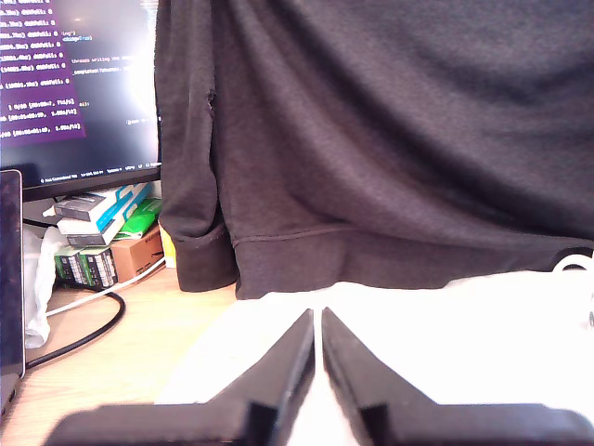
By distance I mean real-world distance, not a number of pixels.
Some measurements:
dist pixel x=334, y=332 to pixel x=543, y=251? Answer: 42.5 cm
Let me know the depth of pixel x=56, y=415. Answer: 34.8 cm
distance from pixel x=148, y=431 to pixel x=295, y=374? Answer: 4.2 cm
Could you work out the distance between pixel x=164, y=430 and pixel x=382, y=385? Answer: 4.6 cm
Pixel x=334, y=332 is how far from the camera? Answer: 11.2 cm
Please identify which of pixel x=164, y=430 and pixel x=382, y=385 is nearest the camera. Answer: pixel x=164, y=430
Check whether pixel x=295, y=374 lies at a greater depth than pixel x=543, y=251. Answer: no
